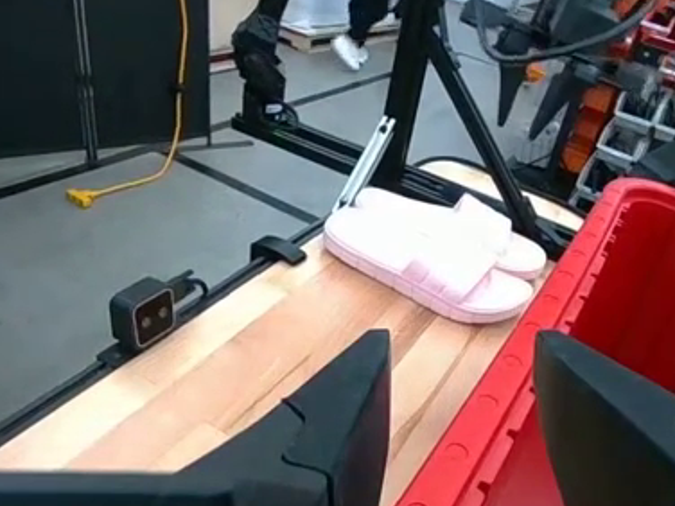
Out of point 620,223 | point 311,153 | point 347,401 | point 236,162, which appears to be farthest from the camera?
point 236,162

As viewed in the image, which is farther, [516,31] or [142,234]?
[142,234]

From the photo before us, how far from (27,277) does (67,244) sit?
19.8 cm

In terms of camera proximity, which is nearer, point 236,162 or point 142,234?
point 142,234

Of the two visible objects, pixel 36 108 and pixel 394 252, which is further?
pixel 36 108

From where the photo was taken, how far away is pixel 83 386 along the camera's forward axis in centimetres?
49.0

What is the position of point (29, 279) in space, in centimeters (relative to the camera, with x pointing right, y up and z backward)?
(-92.8, -7.9, -187.0)

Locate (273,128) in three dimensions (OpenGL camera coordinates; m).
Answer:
(-0.096, 0.194, -0.919)

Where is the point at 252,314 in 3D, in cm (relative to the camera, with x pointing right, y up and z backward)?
(-8.2, -6.1, -58.6)

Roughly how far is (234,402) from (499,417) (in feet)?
0.999

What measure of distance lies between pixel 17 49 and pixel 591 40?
2.322 meters

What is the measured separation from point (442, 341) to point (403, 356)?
0.051 meters

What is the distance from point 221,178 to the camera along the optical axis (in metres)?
2.583

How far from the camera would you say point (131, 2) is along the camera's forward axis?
2.372 m

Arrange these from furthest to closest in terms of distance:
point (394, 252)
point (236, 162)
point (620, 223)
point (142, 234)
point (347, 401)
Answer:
1. point (236, 162)
2. point (142, 234)
3. point (394, 252)
4. point (620, 223)
5. point (347, 401)

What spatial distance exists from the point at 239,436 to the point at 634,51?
256.8 cm

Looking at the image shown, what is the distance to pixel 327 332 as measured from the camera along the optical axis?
576 mm

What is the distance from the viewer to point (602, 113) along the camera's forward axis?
2405 millimetres

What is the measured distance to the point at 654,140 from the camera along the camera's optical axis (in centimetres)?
207.0

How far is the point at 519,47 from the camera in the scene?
509 millimetres

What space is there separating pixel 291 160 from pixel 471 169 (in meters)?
2.034

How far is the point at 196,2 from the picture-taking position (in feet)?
8.226

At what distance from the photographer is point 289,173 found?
2.725 m
